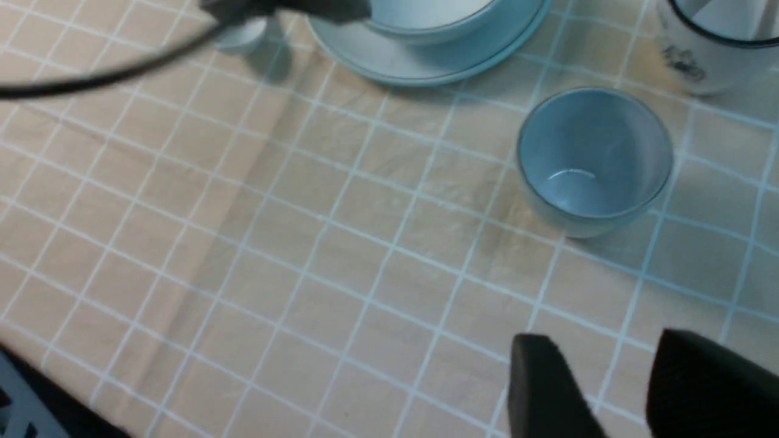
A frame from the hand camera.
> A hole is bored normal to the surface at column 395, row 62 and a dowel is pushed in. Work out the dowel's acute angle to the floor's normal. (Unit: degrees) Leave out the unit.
13
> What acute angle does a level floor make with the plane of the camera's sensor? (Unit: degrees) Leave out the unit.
21
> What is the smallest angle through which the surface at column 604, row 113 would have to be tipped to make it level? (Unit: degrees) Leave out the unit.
75
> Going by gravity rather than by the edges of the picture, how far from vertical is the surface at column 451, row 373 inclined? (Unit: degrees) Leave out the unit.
90
